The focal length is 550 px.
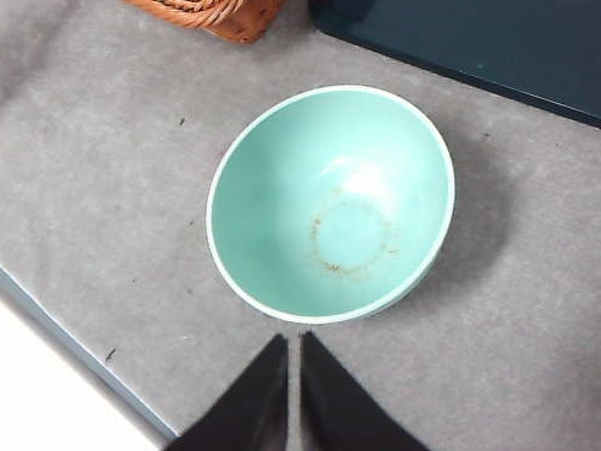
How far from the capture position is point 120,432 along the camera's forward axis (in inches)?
12.11

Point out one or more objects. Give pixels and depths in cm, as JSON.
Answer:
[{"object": "bowl", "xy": [329, 202], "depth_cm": 31.7}, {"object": "flat black tray", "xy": [528, 12], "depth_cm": 31.5}]

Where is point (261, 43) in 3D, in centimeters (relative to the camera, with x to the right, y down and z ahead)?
(-2.7, -12.5, 37.7)

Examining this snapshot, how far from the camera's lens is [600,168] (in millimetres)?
276

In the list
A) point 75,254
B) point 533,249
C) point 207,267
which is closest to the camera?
point 533,249

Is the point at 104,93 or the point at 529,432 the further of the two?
the point at 104,93

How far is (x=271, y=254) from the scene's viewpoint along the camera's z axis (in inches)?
11.90

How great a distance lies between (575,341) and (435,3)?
21.1 centimetres

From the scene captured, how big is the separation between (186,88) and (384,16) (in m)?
0.143

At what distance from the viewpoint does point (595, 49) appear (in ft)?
0.964

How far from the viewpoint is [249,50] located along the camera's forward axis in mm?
378

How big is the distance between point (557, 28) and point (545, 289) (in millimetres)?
146

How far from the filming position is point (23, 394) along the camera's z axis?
337 millimetres

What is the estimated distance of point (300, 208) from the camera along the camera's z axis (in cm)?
31.8

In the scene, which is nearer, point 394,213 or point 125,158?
point 394,213

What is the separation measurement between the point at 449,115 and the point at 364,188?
6.3 centimetres

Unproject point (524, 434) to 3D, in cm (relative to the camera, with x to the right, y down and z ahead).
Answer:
(9.8, 9.2, 24.6)

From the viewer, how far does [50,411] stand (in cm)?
32.7
